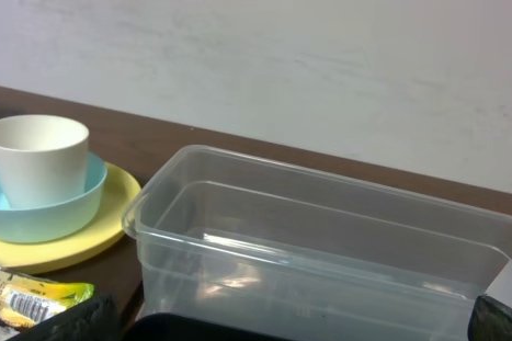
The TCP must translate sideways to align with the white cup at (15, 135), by 24 centimetres to the left.
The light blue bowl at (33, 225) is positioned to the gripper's left.
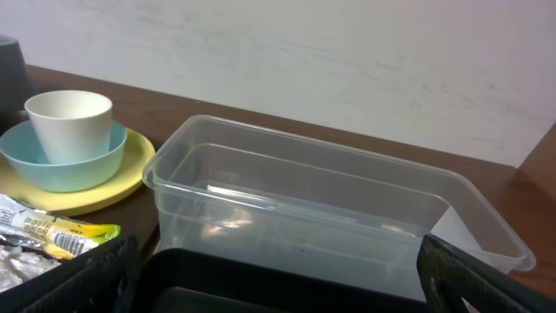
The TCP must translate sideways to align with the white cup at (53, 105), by 24 centimetres to the left.
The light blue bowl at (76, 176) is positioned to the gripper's left.
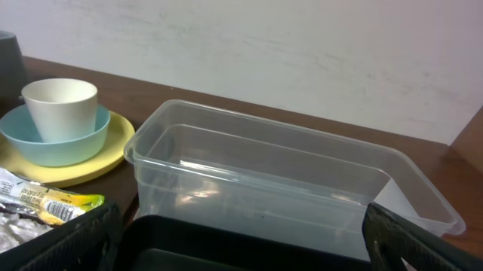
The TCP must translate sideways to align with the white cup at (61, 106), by 21 centimetres to the left.
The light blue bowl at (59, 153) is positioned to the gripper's left.
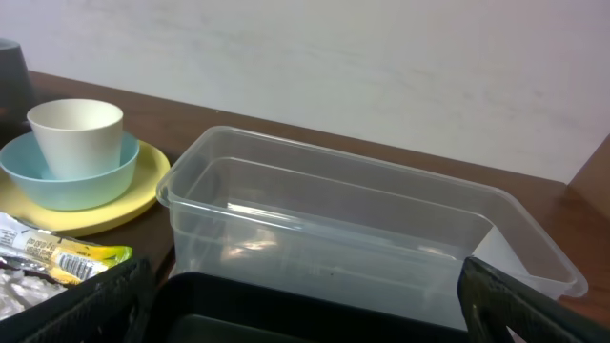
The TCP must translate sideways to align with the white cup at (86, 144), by 20 centimetres to the left.
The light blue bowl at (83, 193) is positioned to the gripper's left.
